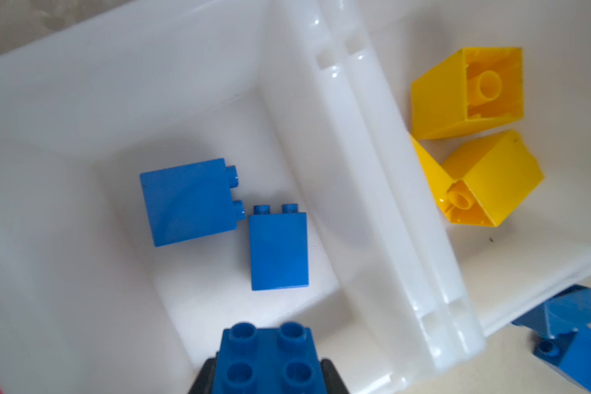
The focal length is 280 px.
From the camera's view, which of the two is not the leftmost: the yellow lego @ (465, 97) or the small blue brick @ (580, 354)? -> the small blue brick
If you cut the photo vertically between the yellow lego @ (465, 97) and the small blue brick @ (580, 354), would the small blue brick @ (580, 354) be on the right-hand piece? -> yes
